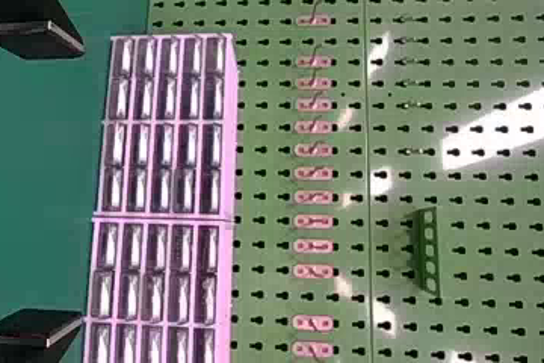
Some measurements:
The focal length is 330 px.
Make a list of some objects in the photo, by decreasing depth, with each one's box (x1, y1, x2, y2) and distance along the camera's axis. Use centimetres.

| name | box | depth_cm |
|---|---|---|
| pink pegboard hook | [295, 115, 332, 133] | 69.2 |
| pink pegboard hook | [295, 141, 334, 157] | 68.4 |
| pink pegboard hook | [295, 166, 334, 182] | 68.0 |
| pink pegboard hook | [295, 191, 334, 204] | 67.4 |
| pink pegboard hook | [295, 215, 335, 230] | 66.7 |
| pink pegboard hook | [295, 239, 334, 254] | 65.9 |
| pink pegboard hook | [293, 265, 334, 280] | 65.1 |
| pink pegboard hook | [292, 315, 334, 333] | 63.6 |

